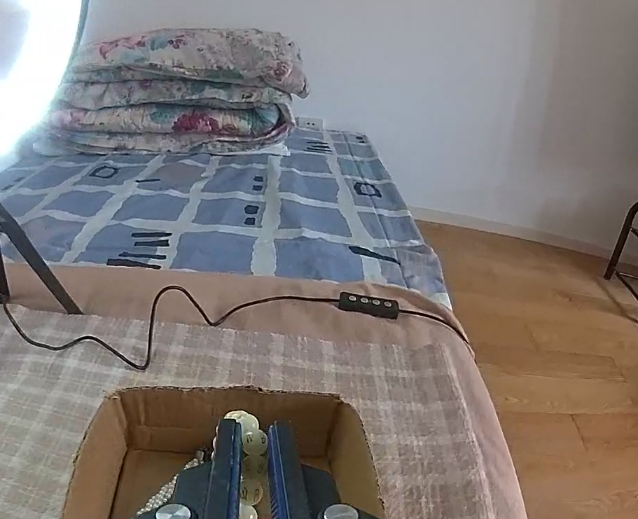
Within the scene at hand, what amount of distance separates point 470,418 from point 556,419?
64.2 cm

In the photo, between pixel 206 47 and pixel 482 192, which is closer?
pixel 206 47

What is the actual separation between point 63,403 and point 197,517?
0.308 meters

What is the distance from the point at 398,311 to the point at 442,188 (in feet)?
4.033

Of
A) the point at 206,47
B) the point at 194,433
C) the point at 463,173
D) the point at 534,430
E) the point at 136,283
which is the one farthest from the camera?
the point at 463,173

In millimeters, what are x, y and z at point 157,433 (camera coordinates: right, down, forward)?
(-113, 123, 273)

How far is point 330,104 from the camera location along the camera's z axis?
4.768 feet

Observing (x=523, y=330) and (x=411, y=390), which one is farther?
(x=523, y=330)

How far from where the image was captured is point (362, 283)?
54.0 centimetres

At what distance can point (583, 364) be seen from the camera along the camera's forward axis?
999 millimetres

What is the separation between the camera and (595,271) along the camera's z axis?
1.550m

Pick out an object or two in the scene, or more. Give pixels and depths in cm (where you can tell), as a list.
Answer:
- pale green bead bracelet [248, 440]
- open cardboard box [96, 461]: 21.9 cm

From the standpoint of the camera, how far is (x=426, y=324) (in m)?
0.480

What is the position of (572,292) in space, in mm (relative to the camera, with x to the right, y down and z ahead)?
(910, 83, 1347)

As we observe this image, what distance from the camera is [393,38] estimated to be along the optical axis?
1341 millimetres

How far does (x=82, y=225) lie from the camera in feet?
2.061

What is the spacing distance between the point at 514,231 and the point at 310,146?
3.212 feet

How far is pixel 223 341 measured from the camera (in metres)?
0.406
